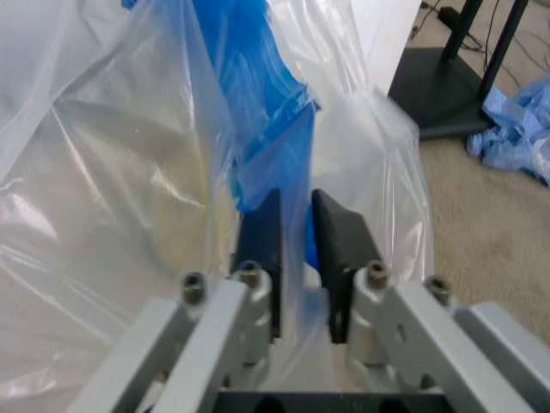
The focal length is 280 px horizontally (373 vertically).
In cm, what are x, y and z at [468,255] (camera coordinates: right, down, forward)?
(59.8, 10.4, 84.0)

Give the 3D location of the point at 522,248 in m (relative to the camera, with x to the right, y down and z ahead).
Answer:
(0.794, 0.092, 0.877)

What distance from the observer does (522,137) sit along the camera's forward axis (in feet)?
3.379

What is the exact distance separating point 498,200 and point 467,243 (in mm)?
267

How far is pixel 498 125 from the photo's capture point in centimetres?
106.8

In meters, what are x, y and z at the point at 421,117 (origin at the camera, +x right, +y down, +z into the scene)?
(0.562, -0.260, 1.044)

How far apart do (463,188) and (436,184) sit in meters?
0.108

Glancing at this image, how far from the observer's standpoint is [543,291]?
79.5 centimetres

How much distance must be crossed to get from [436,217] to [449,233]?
55 mm

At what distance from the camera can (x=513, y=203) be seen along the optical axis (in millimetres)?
991

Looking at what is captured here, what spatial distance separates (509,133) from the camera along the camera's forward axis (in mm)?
1060

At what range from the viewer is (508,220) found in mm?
941

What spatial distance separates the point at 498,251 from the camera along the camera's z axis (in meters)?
0.858

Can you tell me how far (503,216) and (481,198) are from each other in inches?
3.01

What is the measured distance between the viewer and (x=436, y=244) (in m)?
0.849

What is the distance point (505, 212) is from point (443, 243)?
0.321m

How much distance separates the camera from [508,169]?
1082 mm

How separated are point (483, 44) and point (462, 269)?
140.0cm
